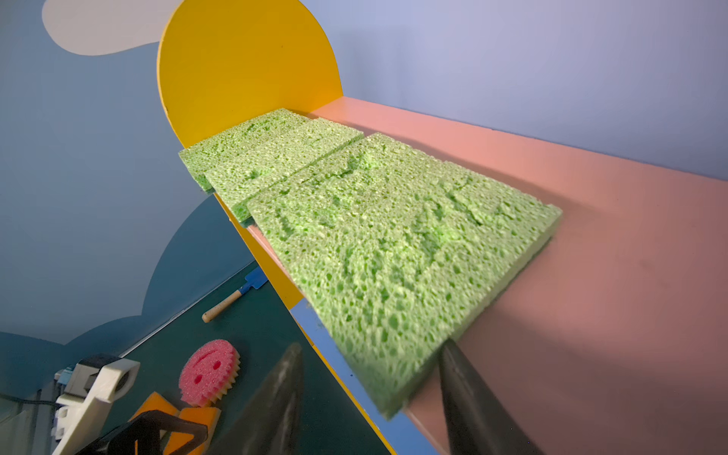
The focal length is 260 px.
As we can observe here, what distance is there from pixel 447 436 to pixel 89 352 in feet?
2.924

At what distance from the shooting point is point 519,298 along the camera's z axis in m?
0.112

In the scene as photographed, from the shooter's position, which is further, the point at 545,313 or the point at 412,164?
the point at 412,164

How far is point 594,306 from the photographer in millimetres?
104

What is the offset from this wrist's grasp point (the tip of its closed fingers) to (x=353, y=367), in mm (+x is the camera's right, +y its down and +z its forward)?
(-3, 0, -8)

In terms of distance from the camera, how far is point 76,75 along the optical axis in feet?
1.444

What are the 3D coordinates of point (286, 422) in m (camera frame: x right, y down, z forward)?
(-0.025, 0.062, 0.078)

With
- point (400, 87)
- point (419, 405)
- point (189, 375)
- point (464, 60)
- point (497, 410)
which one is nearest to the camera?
point (497, 410)

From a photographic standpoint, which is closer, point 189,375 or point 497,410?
point 497,410

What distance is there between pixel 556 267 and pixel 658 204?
7.2 centimetres

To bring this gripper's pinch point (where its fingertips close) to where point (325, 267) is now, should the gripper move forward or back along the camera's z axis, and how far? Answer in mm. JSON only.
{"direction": "forward", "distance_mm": 22}

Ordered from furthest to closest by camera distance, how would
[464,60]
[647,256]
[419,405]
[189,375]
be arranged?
[189,375] > [464,60] > [647,256] > [419,405]

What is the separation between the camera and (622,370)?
8.8cm

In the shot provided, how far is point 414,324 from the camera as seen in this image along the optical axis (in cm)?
9.2

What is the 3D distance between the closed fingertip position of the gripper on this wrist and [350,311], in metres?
0.015

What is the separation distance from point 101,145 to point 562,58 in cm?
74.2

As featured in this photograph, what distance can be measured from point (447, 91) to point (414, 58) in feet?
0.217

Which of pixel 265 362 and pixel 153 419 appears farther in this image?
pixel 265 362

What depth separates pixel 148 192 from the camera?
565mm

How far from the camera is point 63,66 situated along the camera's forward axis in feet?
1.405

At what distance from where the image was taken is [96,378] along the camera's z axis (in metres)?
0.262

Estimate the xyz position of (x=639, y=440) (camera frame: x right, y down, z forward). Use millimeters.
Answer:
(81, 65, 76)

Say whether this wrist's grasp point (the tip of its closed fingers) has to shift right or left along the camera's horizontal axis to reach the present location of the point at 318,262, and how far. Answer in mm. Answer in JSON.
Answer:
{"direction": "left", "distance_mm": 21}

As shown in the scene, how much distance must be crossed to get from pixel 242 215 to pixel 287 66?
198 millimetres

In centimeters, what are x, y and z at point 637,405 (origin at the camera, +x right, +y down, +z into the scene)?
(8.6, 5.9, 8.1)

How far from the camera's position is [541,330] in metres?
0.101
